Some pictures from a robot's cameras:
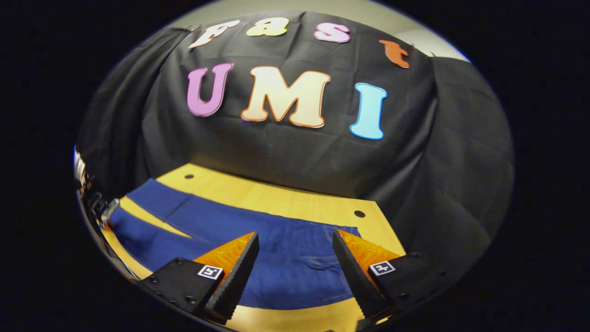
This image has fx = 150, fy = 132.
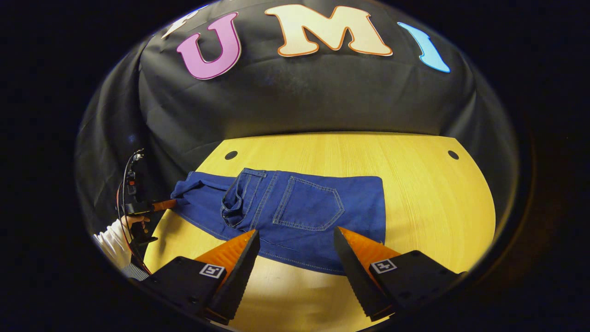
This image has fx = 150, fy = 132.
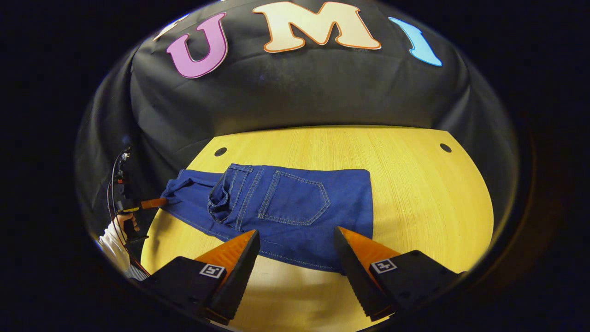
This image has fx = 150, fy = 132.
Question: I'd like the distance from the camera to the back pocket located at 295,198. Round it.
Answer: Close to 29cm.

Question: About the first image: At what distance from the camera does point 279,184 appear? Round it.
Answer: It's roughly 70cm from the lens.

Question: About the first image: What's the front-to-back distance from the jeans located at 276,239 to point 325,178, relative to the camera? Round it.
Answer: Roughly 31cm farther from the camera.

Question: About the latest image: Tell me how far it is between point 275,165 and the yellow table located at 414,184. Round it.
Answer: Best guess: 40cm.

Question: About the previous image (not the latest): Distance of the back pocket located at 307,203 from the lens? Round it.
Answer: 29cm, roughly.

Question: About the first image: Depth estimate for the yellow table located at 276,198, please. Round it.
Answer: 58cm, roughly.

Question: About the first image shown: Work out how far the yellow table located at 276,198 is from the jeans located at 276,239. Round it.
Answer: Somewhere around 23cm.

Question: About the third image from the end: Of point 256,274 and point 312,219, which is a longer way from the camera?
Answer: Point 312,219 lies farther out.

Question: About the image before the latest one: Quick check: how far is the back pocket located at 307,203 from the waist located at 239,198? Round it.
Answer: Somewhere around 15cm.

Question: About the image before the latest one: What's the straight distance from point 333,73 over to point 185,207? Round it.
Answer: Best guess: 65cm.

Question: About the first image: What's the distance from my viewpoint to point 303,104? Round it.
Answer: Depth: 54cm.

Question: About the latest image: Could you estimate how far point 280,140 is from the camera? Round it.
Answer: Roughly 53cm.

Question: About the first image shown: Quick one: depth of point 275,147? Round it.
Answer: Depth: 62cm.

